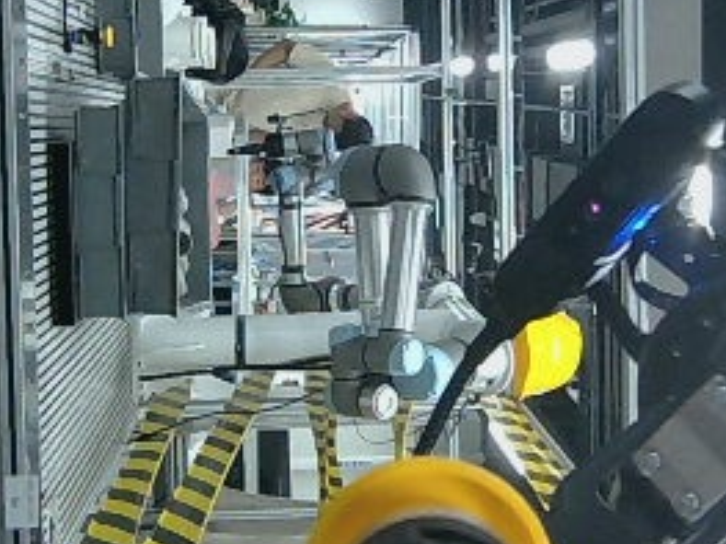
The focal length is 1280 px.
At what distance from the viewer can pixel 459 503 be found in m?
0.19

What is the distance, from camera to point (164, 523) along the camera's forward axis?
6.989 feet

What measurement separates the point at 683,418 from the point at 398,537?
133 millimetres

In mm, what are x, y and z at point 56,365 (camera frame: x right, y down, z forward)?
(-476, 145, 1991)

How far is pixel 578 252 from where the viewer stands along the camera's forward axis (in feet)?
1.22

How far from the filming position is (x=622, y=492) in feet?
0.98

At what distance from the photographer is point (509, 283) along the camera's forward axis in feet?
1.26

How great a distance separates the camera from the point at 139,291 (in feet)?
6.51

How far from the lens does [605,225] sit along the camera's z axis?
365 mm

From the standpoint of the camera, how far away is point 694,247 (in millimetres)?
365

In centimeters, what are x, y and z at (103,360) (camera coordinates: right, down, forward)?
(-48.9, 16.6, 241.6)

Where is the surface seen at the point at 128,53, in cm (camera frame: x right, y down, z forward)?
(-40.4, -37.6, 217.2)

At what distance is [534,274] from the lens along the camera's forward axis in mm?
378
